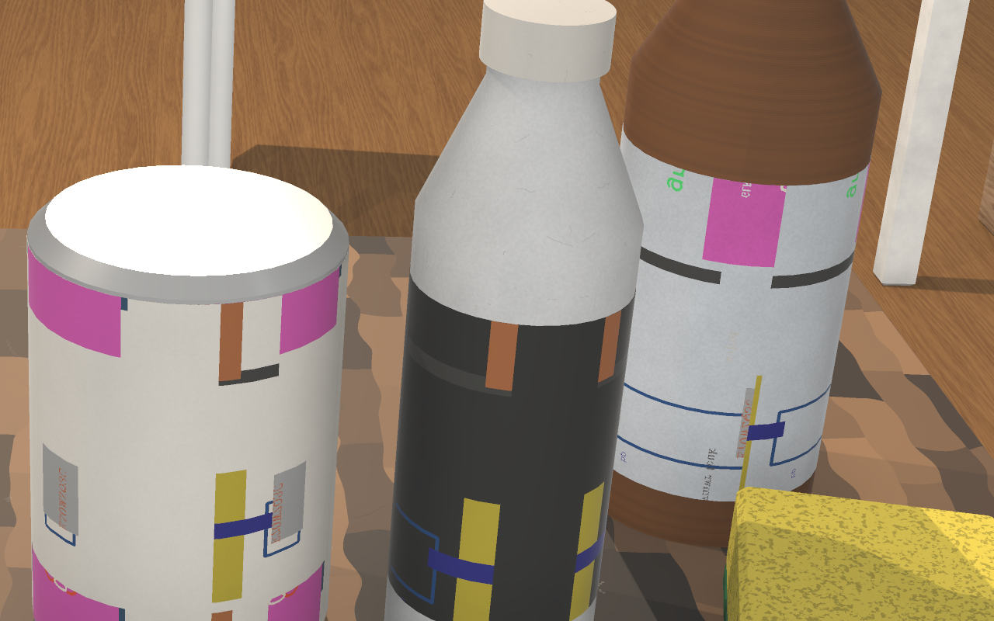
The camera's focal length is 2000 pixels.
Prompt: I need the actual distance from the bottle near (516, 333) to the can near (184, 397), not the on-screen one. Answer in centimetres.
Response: Roughly 7.6 cm in a straight line.

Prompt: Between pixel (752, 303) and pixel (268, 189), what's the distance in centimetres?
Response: I get 13.5 cm.

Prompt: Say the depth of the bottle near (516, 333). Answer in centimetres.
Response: Approximately 45.2 cm.

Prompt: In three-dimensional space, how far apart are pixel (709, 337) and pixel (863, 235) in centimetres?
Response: 202.7 cm

